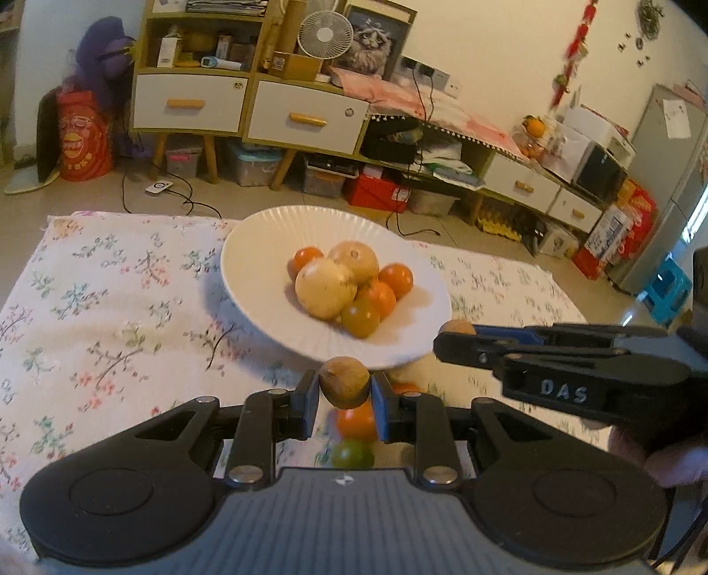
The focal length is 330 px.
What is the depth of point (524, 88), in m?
1.15
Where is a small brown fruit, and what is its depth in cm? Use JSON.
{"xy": [344, 383], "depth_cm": 14.6}
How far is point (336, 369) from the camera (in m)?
0.15
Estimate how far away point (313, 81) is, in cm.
87.1
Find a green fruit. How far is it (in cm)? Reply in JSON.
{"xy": [352, 454], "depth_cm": 19.0}
